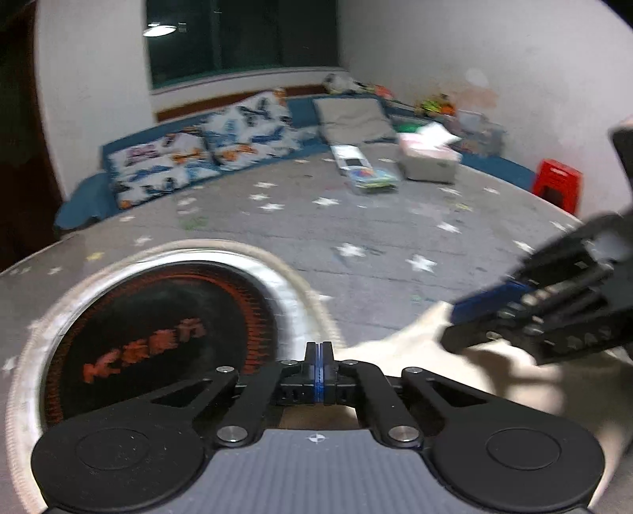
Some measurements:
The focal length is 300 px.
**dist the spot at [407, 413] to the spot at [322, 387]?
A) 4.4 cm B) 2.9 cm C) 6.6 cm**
A

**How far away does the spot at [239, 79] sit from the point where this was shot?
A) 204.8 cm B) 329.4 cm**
A

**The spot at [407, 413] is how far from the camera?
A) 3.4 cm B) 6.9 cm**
B

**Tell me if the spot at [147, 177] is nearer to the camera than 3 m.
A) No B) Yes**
B

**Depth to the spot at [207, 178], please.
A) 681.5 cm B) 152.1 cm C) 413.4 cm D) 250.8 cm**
B

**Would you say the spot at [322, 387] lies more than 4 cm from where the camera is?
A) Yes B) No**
A

